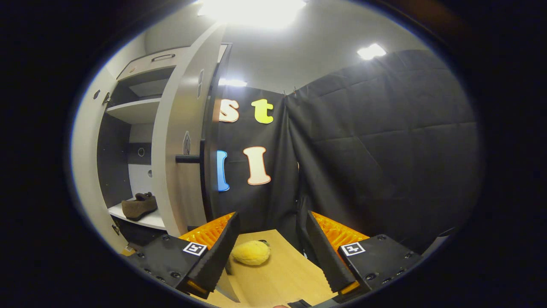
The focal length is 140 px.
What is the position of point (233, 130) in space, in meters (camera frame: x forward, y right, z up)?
(1.010, -0.313, 0.239)

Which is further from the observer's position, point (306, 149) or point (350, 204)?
point (306, 149)

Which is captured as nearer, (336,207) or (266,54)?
(336,207)

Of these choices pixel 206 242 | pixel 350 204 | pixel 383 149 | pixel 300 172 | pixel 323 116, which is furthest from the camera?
pixel 300 172

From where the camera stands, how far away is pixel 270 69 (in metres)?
1.23

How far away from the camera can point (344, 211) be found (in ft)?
2.46

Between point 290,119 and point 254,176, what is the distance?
67.4cm

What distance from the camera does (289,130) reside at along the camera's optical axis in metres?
1.21

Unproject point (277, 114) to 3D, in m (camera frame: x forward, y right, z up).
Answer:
(1.212, 0.028, 0.452)

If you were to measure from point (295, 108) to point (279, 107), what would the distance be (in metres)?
0.17

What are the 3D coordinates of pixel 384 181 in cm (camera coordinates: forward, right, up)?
(53.5, 58.2, -14.3)

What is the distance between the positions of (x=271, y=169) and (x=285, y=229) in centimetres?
62.0

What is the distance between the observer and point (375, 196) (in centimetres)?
57.2

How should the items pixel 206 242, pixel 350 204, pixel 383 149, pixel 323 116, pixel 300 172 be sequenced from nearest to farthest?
1. pixel 206 242
2. pixel 383 149
3. pixel 350 204
4. pixel 323 116
5. pixel 300 172

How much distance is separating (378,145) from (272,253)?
86.2 cm

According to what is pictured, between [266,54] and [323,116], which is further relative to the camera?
[266,54]

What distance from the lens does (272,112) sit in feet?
3.92

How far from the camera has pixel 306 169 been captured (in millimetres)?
1020

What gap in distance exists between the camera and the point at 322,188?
912 mm

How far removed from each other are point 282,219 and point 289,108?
45.44 inches

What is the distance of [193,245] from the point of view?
6.0 centimetres

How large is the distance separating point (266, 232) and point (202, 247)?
0.96 metres

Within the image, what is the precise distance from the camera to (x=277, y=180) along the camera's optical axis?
1.10m
